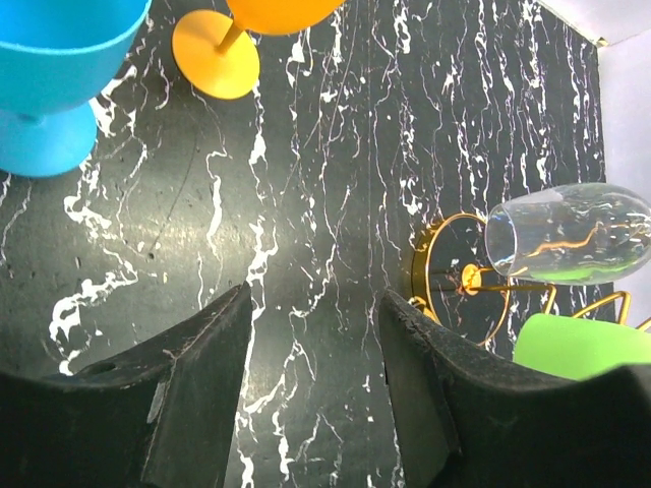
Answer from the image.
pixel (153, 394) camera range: 6.4 centimeters.
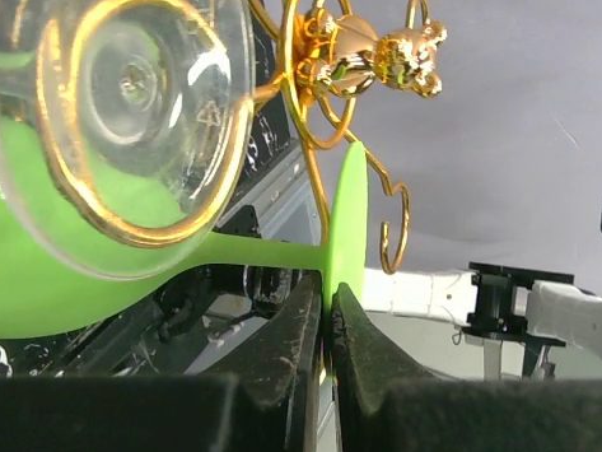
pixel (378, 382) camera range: 7.4 centimeters.
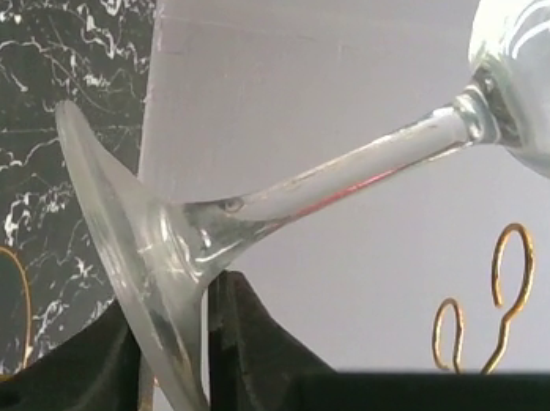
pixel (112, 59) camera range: 59.4 centimeters.
